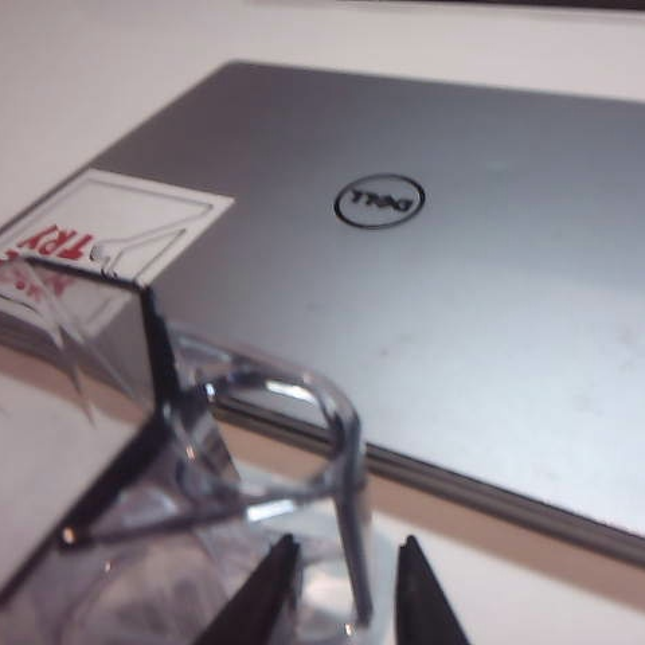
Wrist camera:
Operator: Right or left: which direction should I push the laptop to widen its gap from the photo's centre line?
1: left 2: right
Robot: 2
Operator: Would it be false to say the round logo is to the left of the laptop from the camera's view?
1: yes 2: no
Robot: 2
